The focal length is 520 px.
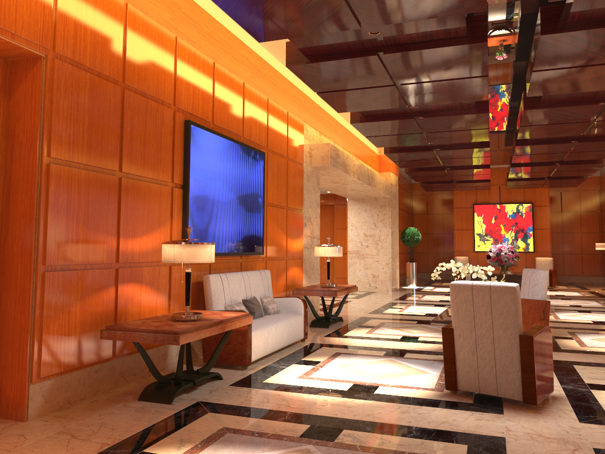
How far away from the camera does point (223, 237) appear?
6246 mm

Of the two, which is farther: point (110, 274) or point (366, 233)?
point (366, 233)

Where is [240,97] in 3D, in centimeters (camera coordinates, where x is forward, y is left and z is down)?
(688, 81, -143)

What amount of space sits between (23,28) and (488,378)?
172 inches

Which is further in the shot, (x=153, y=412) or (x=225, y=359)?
(x=225, y=359)

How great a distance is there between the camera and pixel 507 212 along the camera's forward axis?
18.5m

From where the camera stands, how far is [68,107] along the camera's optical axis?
4052 millimetres

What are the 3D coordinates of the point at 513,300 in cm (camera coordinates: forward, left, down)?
(405, -163, 73)

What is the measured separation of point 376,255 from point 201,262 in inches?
449

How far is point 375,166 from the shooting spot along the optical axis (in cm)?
1502

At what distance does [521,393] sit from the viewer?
4.06 metres

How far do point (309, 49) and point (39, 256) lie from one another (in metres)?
3.43

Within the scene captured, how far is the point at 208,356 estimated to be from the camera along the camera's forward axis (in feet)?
17.7

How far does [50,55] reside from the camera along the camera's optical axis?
392cm

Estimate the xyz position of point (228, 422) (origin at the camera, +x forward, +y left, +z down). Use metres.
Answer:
(3.68, 0.52, 1.52)

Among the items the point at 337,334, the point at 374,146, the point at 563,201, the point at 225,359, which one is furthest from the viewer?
the point at 563,201

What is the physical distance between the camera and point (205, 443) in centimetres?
328

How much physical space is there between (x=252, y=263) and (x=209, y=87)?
2.42 metres

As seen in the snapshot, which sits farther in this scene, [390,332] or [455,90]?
[390,332]

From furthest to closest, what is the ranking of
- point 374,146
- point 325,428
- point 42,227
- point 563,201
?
point 563,201 → point 374,146 → point 42,227 → point 325,428

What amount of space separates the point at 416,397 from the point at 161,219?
2870mm

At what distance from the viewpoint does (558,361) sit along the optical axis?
576cm

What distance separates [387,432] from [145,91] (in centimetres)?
363
